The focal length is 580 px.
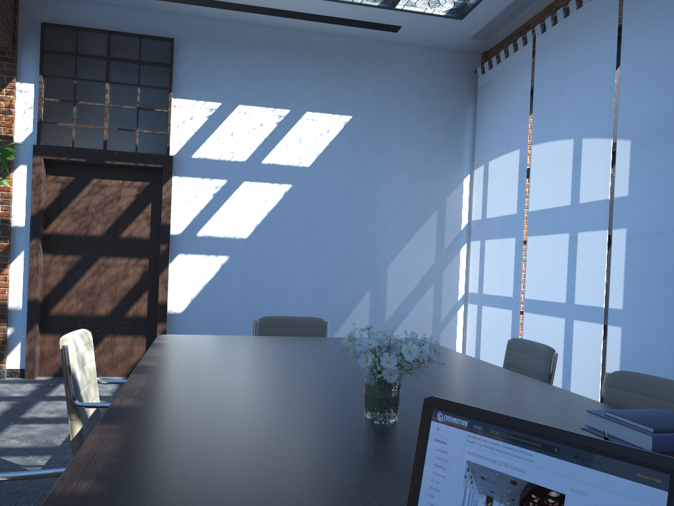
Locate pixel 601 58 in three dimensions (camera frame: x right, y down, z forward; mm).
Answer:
(2187, -1803, 4827)

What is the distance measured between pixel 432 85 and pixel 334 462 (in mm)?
6361

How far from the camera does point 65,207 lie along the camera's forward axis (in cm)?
624

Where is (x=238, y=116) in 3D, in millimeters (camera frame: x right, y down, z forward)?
(-1107, -1791, 6561)

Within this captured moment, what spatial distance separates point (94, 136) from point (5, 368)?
102 inches

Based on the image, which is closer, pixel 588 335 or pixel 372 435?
pixel 372 435

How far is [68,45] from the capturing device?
20.1 ft

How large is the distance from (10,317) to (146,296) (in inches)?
53.8

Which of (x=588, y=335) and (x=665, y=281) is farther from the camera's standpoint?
(x=588, y=335)

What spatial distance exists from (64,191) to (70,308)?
1250 mm

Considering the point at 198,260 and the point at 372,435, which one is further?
the point at 198,260

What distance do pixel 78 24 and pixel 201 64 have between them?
131 centimetres

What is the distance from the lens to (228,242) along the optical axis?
6.57 m

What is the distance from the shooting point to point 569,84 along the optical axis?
525 centimetres

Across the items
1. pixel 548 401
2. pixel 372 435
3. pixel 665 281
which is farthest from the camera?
pixel 665 281

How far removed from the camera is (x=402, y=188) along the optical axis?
23.0 ft

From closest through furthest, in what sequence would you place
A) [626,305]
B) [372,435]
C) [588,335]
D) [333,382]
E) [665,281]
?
[372,435] < [333,382] < [665,281] < [626,305] < [588,335]

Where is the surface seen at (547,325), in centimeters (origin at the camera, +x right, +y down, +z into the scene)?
(196, 45, 543)

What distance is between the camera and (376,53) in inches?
271

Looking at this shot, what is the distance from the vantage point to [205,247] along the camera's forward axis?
651 centimetres

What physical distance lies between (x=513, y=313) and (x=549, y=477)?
5517 mm

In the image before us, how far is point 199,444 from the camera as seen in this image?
60.3 inches

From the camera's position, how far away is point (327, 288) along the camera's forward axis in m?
6.83
